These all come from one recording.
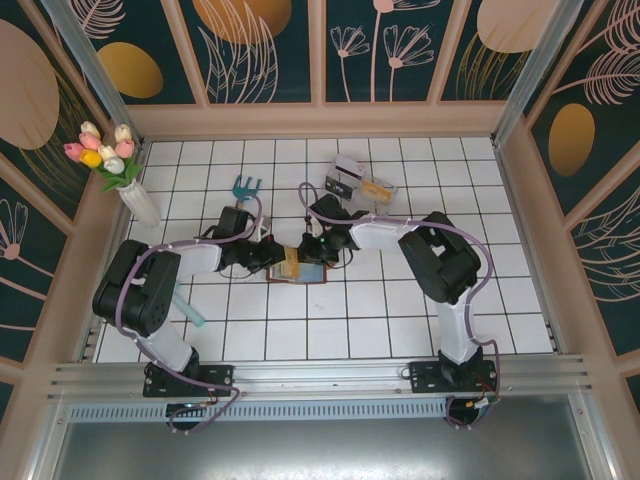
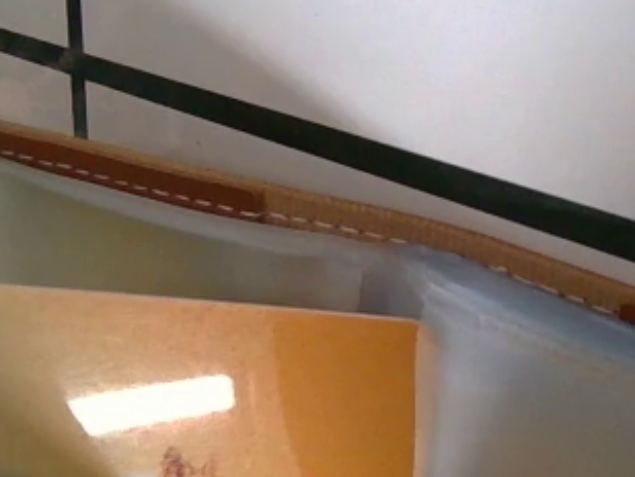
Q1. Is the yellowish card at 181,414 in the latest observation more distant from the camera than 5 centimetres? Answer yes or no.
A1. yes

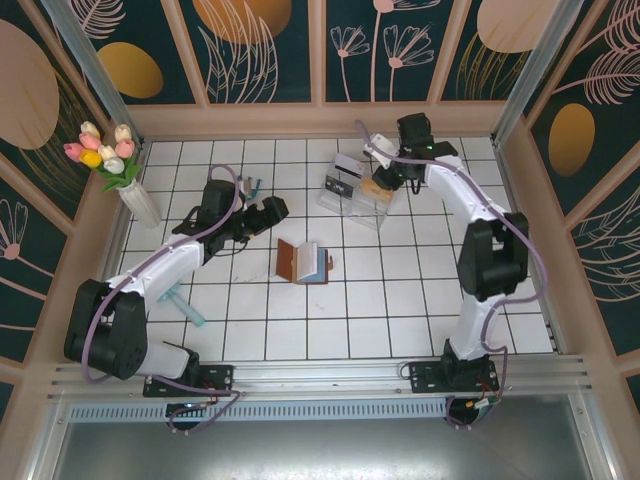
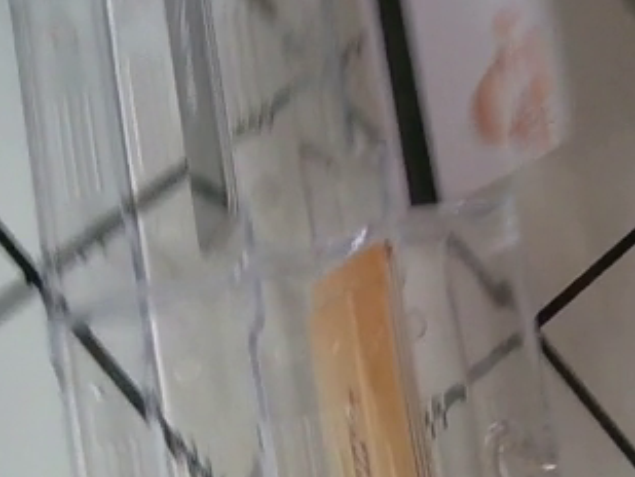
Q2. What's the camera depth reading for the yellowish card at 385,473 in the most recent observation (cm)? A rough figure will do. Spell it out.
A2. fifteen centimetres

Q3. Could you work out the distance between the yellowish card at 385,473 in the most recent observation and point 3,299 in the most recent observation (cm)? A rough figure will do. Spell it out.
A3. thirteen centimetres

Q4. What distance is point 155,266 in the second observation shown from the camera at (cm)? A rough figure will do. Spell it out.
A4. eleven centimetres

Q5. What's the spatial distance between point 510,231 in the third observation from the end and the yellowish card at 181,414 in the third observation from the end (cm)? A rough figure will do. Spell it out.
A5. four centimetres

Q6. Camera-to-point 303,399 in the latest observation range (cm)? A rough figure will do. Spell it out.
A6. twenty-three centimetres

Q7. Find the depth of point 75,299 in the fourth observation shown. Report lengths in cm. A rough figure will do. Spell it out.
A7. twenty-three centimetres

